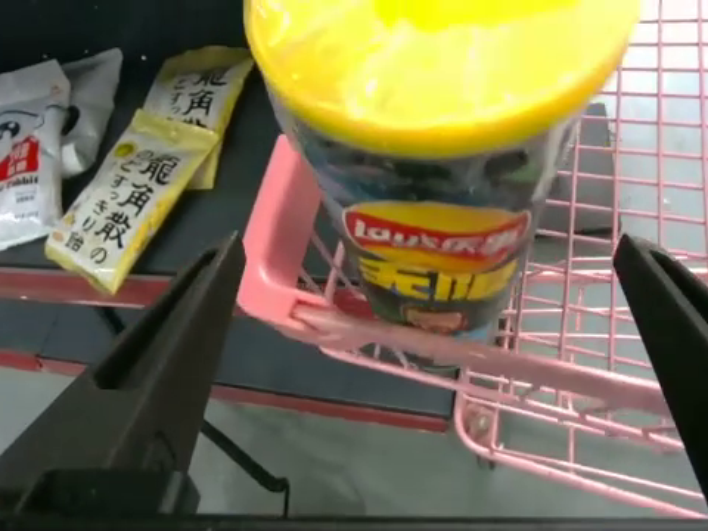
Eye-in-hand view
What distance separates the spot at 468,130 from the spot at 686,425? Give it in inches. 2.7 in
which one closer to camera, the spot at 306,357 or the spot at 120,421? the spot at 120,421
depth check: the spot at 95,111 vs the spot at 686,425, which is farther the spot at 95,111
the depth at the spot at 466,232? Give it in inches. 4.2 in
